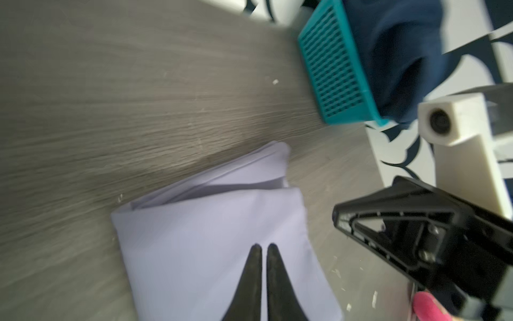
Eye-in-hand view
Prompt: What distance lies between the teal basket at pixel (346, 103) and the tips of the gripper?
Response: 321mm

